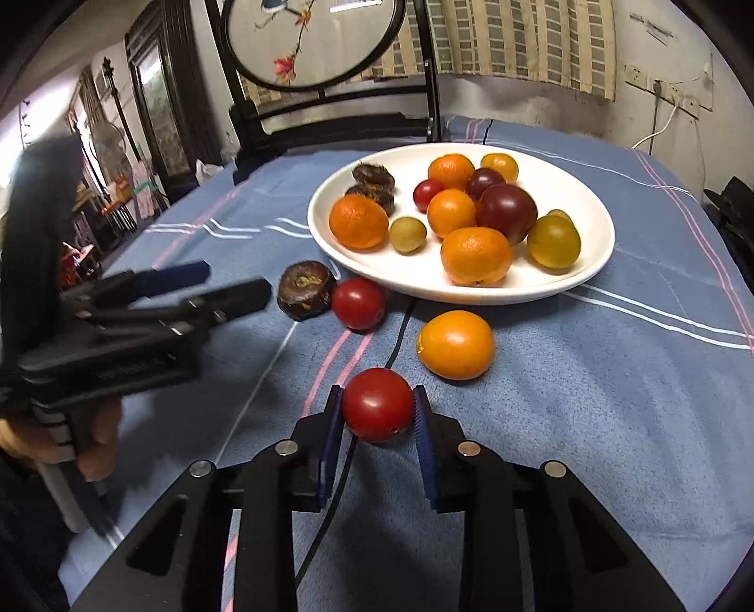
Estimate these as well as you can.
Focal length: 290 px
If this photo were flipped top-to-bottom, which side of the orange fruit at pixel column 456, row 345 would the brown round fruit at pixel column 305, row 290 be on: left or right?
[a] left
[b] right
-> a
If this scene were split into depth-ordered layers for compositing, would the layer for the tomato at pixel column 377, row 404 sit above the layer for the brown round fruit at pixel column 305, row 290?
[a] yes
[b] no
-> a
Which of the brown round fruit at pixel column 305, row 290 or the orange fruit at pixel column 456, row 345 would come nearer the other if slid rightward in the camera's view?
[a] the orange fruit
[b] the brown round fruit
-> b
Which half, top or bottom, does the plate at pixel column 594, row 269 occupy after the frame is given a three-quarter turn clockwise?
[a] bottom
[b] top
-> b
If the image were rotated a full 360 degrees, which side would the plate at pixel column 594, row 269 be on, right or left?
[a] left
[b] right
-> b
